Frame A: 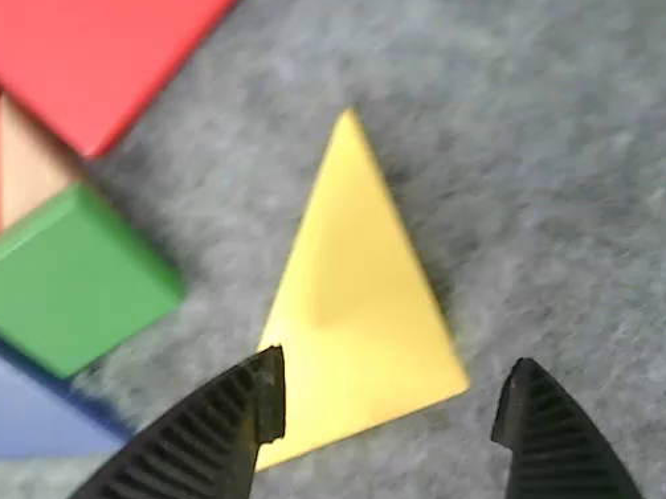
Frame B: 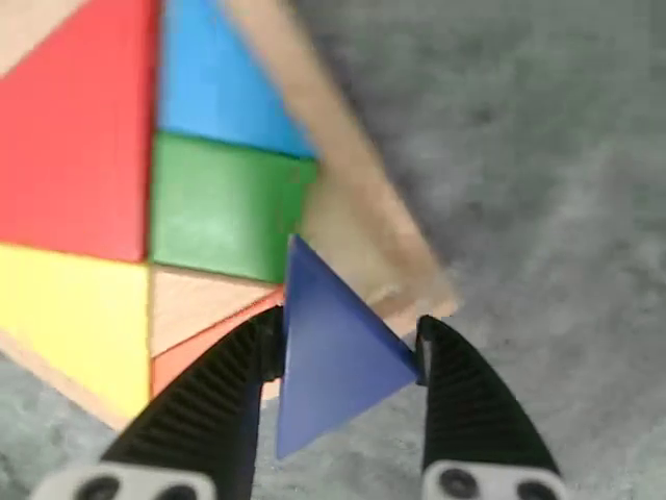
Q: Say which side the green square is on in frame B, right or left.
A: left
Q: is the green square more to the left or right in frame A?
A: left
